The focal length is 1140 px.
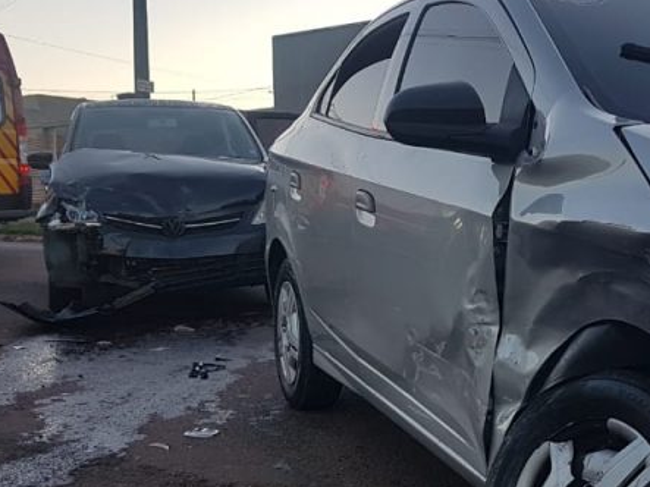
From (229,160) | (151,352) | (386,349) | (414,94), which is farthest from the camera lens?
(229,160)

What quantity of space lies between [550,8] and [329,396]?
8.21 ft

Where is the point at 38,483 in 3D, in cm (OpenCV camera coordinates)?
(-107, 90, 432)

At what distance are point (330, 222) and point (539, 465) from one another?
1937 mm

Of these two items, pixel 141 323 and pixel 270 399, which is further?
pixel 141 323

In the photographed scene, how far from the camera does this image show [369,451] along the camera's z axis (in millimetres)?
4650

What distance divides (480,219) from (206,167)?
528 centimetres

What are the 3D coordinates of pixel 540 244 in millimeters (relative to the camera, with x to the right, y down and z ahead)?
(509, 2, 2678)

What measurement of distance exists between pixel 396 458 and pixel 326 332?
0.58 m

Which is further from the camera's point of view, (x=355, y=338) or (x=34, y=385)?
(x=34, y=385)

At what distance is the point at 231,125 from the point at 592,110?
7.08m

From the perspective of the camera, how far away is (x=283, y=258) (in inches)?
211

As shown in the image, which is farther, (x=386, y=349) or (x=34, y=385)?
(x=34, y=385)

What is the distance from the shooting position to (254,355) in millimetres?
6924

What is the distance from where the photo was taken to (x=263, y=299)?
9.30 meters

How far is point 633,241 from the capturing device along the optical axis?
2.33 metres

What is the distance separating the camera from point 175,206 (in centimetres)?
772

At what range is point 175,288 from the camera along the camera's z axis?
302 inches

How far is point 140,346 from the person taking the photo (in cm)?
737

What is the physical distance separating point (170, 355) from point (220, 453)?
2.38 meters

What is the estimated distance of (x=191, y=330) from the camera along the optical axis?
7.93 m

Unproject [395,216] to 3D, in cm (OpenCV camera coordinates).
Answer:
(22, -8, 358)

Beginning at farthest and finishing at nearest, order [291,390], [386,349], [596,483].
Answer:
[291,390] > [386,349] > [596,483]
